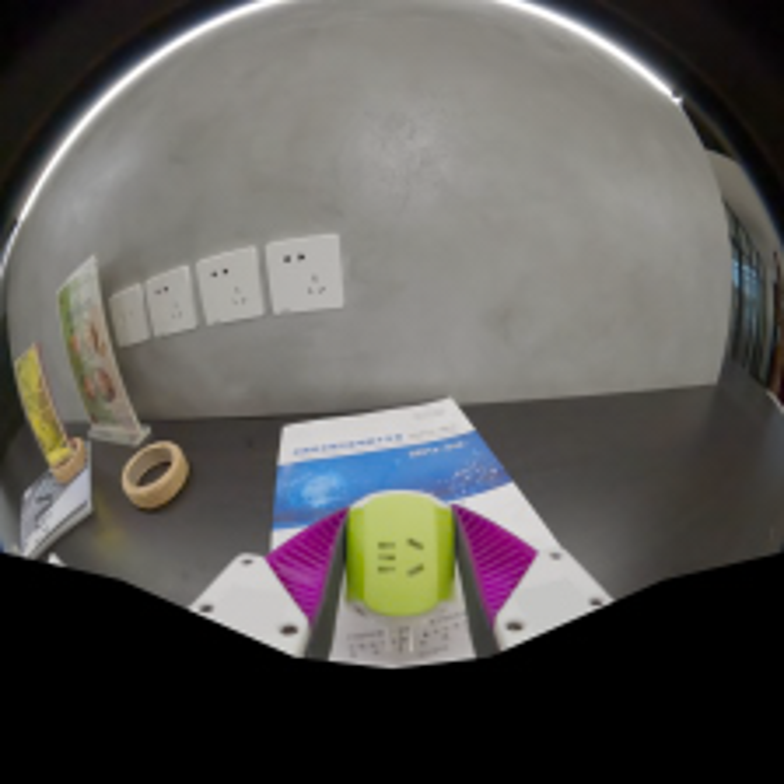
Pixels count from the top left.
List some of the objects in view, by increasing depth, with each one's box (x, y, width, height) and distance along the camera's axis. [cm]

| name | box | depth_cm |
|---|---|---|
| white booklet | [273, 399, 287, 266] | 28.8 |
| beige tape roll | [122, 441, 67, 70] | 31.1 |
| white wall socket | [196, 248, 66, 78] | 31.9 |
| white wall socket | [147, 266, 49, 70] | 32.0 |
| white wall socket | [266, 234, 77, 81] | 32.3 |

